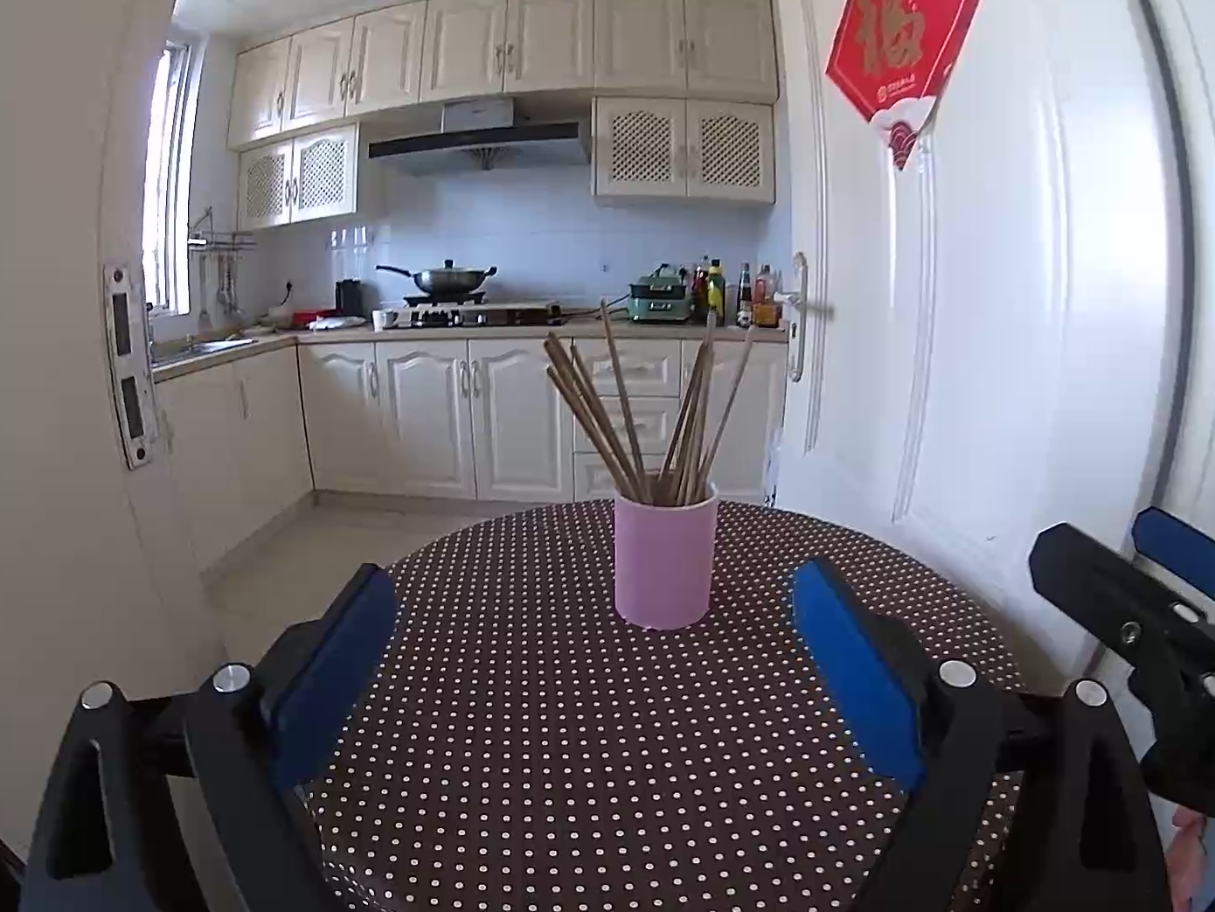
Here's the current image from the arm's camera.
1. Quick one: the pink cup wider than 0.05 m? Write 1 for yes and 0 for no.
1
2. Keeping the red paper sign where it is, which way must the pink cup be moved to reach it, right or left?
right
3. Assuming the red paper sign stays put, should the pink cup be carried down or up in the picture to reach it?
up
